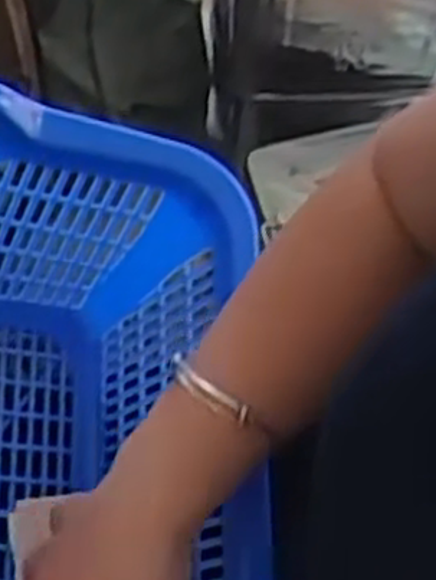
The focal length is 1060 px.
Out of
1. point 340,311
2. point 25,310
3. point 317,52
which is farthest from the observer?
point 317,52

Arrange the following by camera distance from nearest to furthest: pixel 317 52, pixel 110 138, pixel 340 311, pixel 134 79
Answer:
pixel 340 311 → pixel 110 138 → pixel 317 52 → pixel 134 79

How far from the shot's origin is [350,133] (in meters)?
1.008

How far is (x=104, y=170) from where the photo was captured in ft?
1.855

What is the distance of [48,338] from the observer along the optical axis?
67.5 cm

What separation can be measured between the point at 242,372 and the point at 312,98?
1.989 ft

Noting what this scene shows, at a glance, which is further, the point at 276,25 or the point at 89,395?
the point at 276,25

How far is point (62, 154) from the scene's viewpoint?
1.816 feet

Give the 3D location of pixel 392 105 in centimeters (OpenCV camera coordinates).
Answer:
(17.2, -18.3, 106.0)

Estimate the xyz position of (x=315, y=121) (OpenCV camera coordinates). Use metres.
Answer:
(0.096, -0.166, 1.050)

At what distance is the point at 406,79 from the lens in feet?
3.417

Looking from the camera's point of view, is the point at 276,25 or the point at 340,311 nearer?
the point at 340,311

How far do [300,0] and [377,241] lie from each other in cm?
66.0

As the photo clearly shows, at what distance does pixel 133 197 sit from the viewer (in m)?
0.595

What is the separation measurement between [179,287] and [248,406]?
5.94 inches

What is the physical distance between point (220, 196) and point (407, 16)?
1.630 ft

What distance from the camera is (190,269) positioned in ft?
1.977

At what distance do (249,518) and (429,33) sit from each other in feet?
1.990

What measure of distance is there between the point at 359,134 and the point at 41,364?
0.464 meters

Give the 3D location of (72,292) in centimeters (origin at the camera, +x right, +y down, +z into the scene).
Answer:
(-9.1, 0.2, 66.3)

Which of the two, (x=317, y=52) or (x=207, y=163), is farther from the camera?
(x=317, y=52)

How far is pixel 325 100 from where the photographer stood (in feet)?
3.387

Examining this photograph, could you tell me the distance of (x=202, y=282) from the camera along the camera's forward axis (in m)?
0.594
